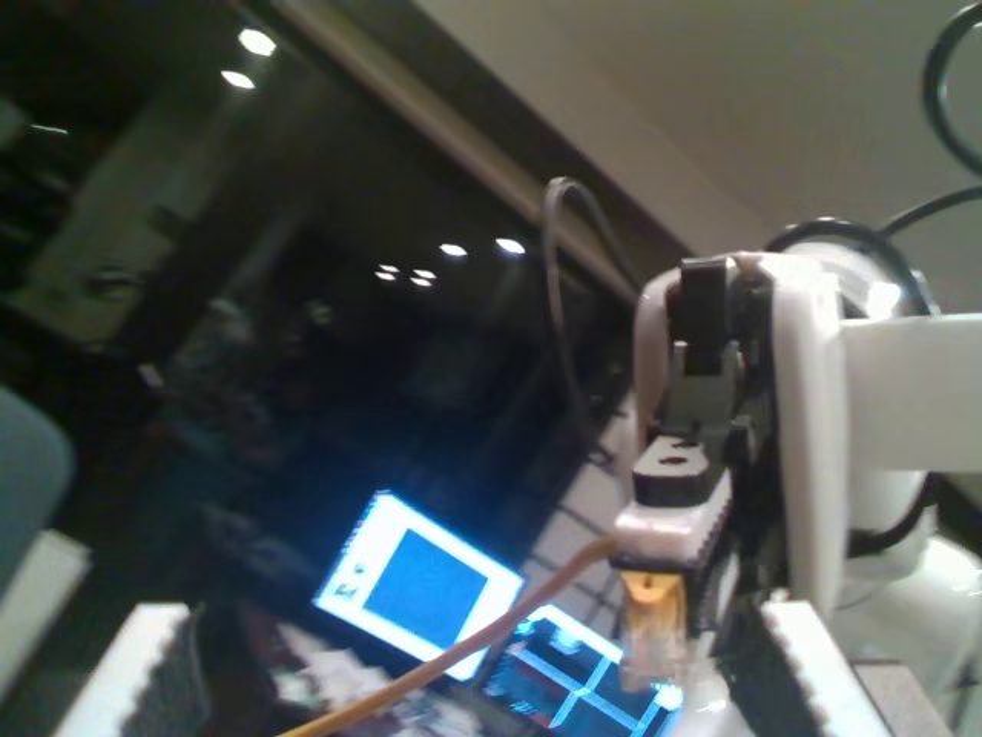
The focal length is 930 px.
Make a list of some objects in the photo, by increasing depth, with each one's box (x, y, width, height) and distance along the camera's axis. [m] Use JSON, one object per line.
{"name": "lit computer monitor", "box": [313, 491, 210, 189], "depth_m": 2.533}
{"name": "lit computer monitor", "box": [483, 605, 200, 132], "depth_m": 2.746}

